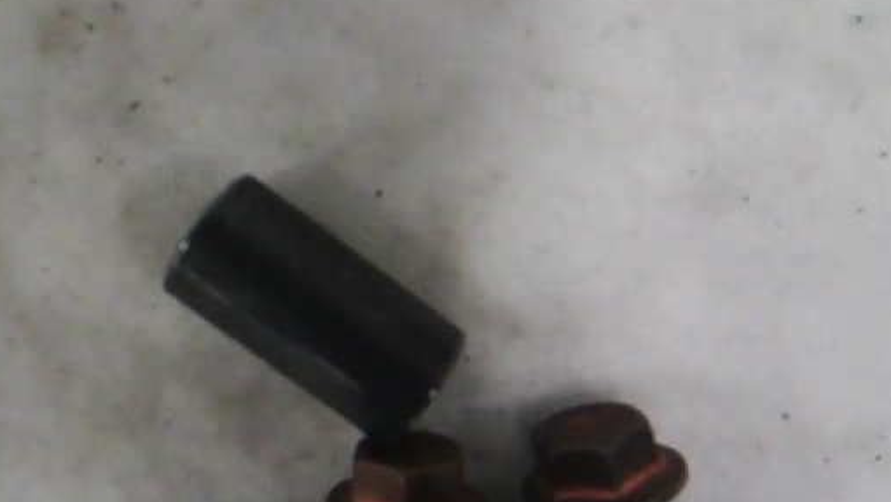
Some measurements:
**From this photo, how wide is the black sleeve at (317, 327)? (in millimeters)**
About 17 mm, judging by the image.

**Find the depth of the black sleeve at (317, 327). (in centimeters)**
10.1 cm.

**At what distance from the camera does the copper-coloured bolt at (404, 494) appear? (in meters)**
The depth is 0.104 m.

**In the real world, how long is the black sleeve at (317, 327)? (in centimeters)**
Around 3.4 cm long.

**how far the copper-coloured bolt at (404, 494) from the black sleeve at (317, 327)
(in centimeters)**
Roughly 2.3 cm in a straight line.

